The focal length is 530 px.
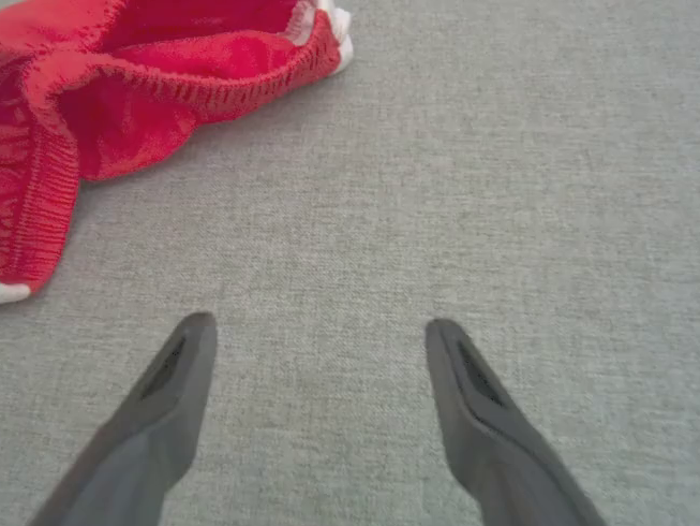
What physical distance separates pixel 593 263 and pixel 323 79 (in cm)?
11.6

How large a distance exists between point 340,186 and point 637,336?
3.85 inches

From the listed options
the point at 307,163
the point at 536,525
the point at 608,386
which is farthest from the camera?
the point at 307,163

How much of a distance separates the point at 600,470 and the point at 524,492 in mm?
76

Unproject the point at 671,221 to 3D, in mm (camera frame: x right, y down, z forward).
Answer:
(95, -12, 167)

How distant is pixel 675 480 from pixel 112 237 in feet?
0.585

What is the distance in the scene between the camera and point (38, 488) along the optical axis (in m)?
0.138

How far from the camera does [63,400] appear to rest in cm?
15.0

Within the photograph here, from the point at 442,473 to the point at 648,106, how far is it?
141 mm

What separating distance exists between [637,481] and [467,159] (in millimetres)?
105

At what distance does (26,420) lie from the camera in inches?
5.83

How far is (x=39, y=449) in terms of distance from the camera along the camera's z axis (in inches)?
5.66

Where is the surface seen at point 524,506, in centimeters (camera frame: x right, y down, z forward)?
(2.3, 3.2, 7.0)

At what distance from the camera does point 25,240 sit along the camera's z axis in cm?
16.8

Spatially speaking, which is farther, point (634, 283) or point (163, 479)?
point (634, 283)

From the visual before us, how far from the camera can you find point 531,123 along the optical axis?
188 mm

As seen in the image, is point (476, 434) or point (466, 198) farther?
point (466, 198)

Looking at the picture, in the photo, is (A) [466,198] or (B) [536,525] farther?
(A) [466,198]

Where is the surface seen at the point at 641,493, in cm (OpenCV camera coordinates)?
(7.0, 5.6, 13.2)

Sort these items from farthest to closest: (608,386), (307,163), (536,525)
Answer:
(307,163)
(608,386)
(536,525)

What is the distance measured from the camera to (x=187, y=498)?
0.135m

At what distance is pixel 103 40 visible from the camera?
0.177 metres

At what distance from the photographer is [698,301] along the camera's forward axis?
0.155 metres
